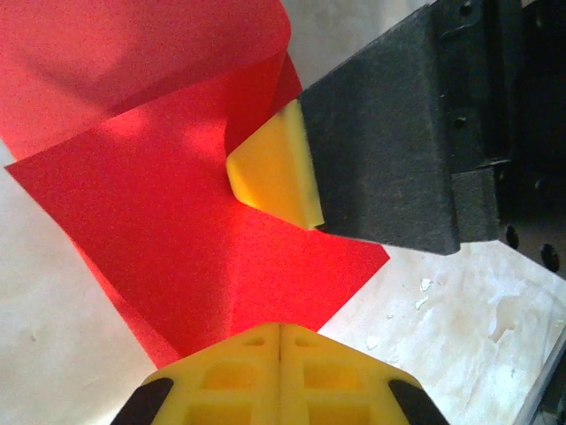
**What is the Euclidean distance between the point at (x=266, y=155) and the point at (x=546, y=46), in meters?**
0.069 m

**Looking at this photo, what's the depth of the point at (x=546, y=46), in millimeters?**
77 mm

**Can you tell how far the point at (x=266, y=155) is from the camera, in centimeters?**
9.7 cm

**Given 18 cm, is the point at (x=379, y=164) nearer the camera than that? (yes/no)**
yes

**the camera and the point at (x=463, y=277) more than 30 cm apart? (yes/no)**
no

